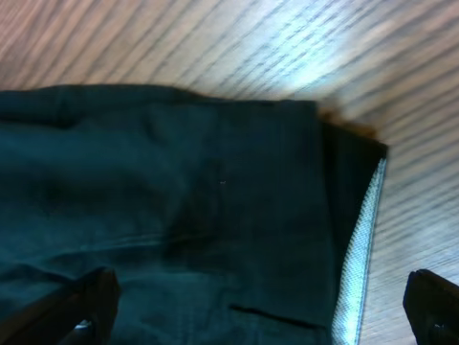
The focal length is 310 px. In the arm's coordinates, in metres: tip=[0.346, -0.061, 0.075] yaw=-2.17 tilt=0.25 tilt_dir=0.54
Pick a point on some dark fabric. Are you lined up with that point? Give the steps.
Dark fabric: at (164, 183)
Spot straight below the gripper: (295, 188)
Gap right in the picture ≈ -0.080 m
Gap up in the picture ≈ -0.005 m
Picture right, in the arm's axes = (cos(yaw), sin(yaw)) = (cos(-2.17), sin(-2.17)) = (-0.564, -0.826)
Picture up, in the arm's axes = (-sin(yaw), cos(yaw)) = (0.826, -0.564)
Move = gap right · picture right + gap up · picture up = -0.080 · (-0.564, -0.826) + (-0.005) · (0.826, -0.564) = (0.041, 0.069) m
Goal = tip + move = (0.346, -0.061) + (0.041, 0.069) = (0.387, 0.008) m
Length of the move = √(0.041² + 0.069²) = 0.080 m
Lined up (within 0.02 m)? 0.080 ≥ 0.02, so no
